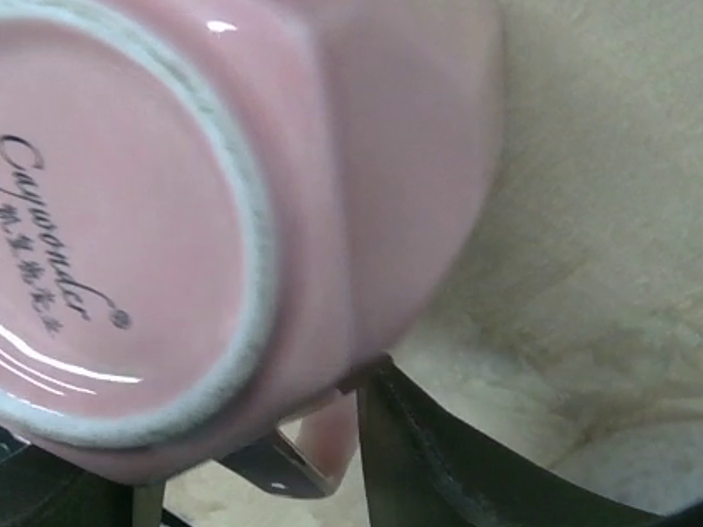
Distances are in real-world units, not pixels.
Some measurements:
Based on this photo, what's the distance between the point at (x=653, y=15) and the point at (x=608, y=427)?

Roughly 95 millimeters.

Based on this photo, what's the distance between the point at (x=223, y=252) and the point at (x=418, y=244)?

Roughly 21 millimeters.

Based on this photo, what's the distance between the point at (x=202, y=178) and the point at (x=356, y=2)?

Roughly 23 millimeters.

The point at (x=223, y=252) — depth?

Roughly 66 millimeters.

So how far away from us is the point at (x=418, y=244) in this picture?

Roughly 76 millimeters.

Give me the depth of the point at (x=356, y=2).

Roughly 70 millimeters.

Can you tell me whether the point at (x=653, y=15) or the point at (x=608, y=427) is closer to the camera?

The point at (x=653, y=15).

Looking at this photo, what's the depth of the point at (x=225, y=178)?

Roughly 64 millimeters.

